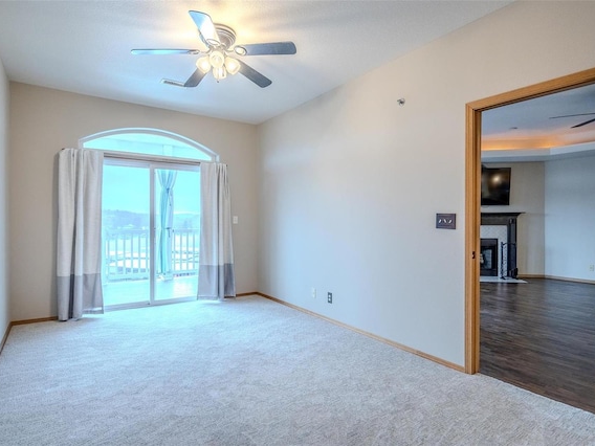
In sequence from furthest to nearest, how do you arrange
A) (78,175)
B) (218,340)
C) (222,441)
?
1. (78,175)
2. (218,340)
3. (222,441)

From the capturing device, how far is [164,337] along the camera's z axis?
364cm

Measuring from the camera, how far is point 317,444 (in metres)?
1.90

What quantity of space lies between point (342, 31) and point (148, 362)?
10.7ft

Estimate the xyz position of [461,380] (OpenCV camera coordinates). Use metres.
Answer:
(1.26, 1.21, 2.66)

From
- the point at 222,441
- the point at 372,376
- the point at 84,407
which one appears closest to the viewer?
the point at 222,441

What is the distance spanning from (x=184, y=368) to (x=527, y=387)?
8.67 feet

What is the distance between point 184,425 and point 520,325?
12.5 feet

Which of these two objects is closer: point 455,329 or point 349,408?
point 349,408

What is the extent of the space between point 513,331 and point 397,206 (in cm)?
199

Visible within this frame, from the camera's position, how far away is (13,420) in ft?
6.96

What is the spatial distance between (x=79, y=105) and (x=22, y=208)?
4.72 ft

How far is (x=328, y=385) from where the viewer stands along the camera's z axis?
2.57 metres

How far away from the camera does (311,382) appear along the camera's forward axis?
2.62 m

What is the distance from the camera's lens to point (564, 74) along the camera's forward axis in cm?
226

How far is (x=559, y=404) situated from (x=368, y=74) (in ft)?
10.7

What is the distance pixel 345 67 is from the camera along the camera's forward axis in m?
3.55

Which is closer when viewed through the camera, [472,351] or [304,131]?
[472,351]

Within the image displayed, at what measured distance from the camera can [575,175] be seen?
274 inches

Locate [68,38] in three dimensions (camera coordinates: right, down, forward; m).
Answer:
(-1.98, -1.60, 2.98)

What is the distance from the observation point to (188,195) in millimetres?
5346

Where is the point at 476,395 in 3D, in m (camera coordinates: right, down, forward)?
(1.25, 1.21, 2.44)
